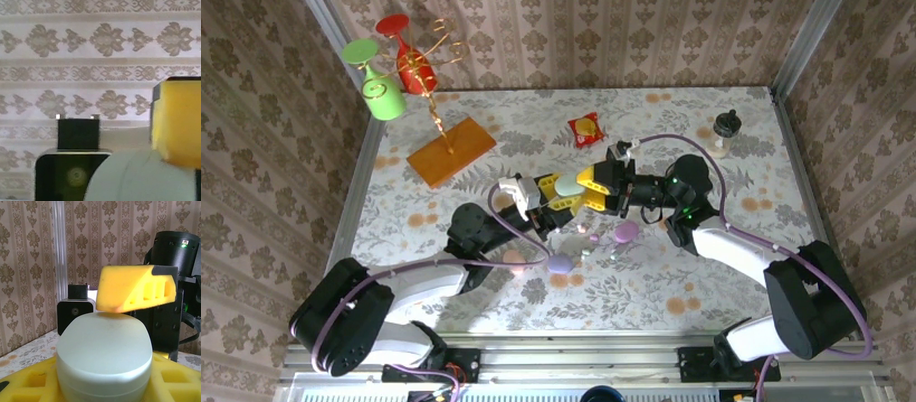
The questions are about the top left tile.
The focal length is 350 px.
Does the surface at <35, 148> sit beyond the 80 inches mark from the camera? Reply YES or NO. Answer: NO.
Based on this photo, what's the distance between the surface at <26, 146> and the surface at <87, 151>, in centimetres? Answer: 70.8 centimetres.
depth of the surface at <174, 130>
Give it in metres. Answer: 0.089 metres.
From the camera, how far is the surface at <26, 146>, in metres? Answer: 0.863 metres.
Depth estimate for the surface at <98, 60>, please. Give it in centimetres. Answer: 74.0 centimetres.
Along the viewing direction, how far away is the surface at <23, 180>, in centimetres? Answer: 90.5 centimetres.
